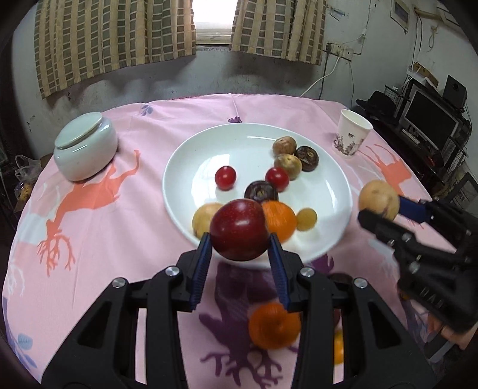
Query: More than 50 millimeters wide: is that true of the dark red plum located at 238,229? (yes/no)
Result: no
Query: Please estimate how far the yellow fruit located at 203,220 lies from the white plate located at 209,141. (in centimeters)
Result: about 16.2 centimeters
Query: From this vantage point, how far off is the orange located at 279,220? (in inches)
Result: about 6.9 inches
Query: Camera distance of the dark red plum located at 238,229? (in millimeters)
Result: about 102 millimeters
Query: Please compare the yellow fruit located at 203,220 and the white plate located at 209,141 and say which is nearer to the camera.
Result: the yellow fruit
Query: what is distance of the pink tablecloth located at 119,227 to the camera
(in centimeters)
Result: about 19.1 centimeters
